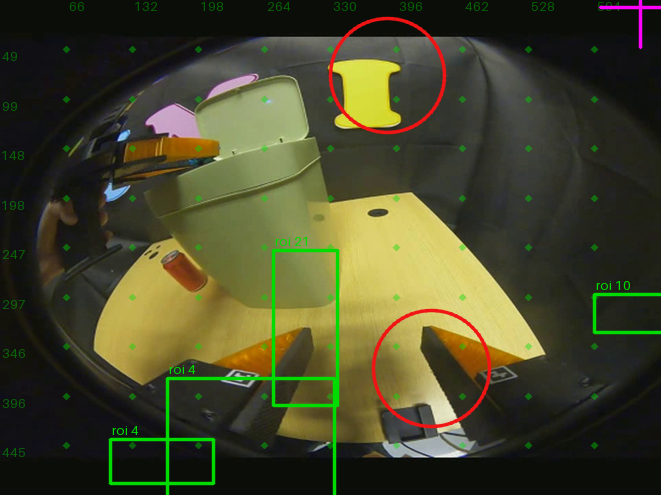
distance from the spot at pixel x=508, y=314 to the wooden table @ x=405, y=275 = 191 mm.
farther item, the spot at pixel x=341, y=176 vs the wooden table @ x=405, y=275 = The spot at pixel x=341, y=176.
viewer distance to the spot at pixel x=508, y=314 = 202 mm.
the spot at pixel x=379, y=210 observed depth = 543 mm.
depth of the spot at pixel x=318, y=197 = 288 mm.
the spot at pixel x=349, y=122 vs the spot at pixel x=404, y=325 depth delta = 183 mm.
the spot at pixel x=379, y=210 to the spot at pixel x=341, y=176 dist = 158 mm.
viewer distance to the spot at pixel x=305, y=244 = 242 mm.
